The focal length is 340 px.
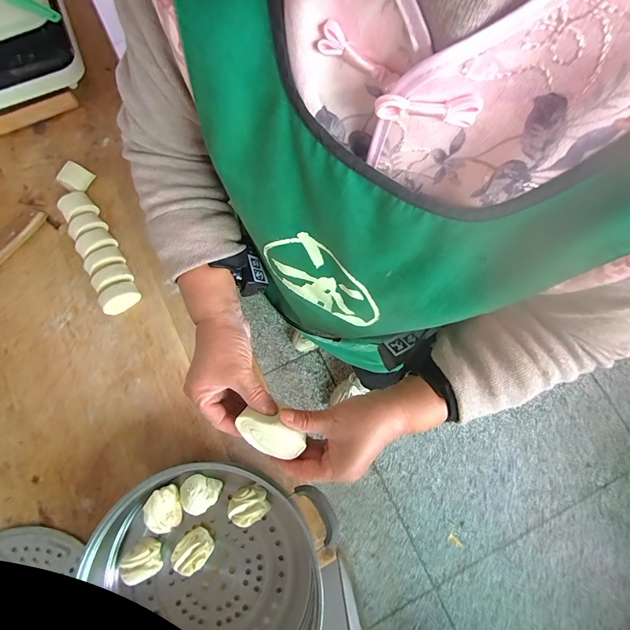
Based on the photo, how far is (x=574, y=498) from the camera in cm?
125.8

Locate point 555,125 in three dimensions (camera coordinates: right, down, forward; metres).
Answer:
(0.103, -0.081, 0.144)

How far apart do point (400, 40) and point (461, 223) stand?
9.3cm

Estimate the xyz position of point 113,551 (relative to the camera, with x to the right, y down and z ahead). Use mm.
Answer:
(-299, 350, 497)

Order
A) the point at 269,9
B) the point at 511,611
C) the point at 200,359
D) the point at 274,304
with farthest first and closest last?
the point at 511,611, the point at 274,304, the point at 200,359, the point at 269,9

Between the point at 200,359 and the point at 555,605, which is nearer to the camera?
the point at 200,359

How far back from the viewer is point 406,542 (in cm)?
121.2

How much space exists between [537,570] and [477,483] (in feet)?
1.083

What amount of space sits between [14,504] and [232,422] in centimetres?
48.0

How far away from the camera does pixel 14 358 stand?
577 mm

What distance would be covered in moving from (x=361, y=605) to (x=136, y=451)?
1.094m

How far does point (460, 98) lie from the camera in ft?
0.502

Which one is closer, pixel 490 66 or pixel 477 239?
pixel 490 66

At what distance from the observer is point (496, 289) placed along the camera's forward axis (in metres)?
0.215

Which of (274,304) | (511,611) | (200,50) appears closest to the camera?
(200,50)

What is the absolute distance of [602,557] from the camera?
120.5 cm

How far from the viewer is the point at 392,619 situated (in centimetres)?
115.6

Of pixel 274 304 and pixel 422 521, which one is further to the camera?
pixel 422 521

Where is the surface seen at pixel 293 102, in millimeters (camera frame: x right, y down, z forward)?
(-12, -118, 186)

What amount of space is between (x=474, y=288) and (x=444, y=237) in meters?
0.045

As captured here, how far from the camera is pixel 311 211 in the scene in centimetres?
22.7

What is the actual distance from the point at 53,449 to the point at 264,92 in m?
0.641

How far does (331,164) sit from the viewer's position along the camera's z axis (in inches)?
7.70
